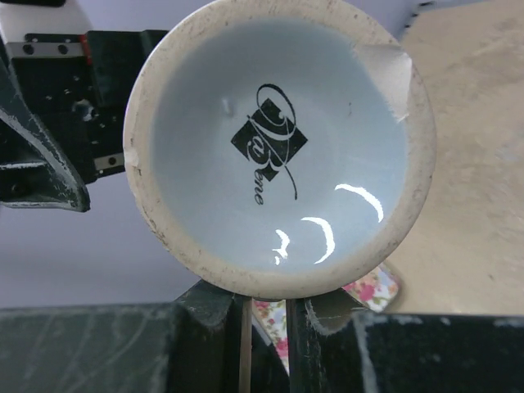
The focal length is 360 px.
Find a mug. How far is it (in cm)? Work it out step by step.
Pixel: (280, 137)
Edge pixels: (124, 149), (434, 149)
Size in the image = 434 - 124 = 310 px
Real size ≈ 6.9 cm
Distance = focal length × real size / size in the image = 360 × 6.9 / 310 = 8.0 cm
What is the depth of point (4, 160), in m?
0.203
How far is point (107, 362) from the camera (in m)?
0.031
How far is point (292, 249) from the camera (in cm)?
8.2
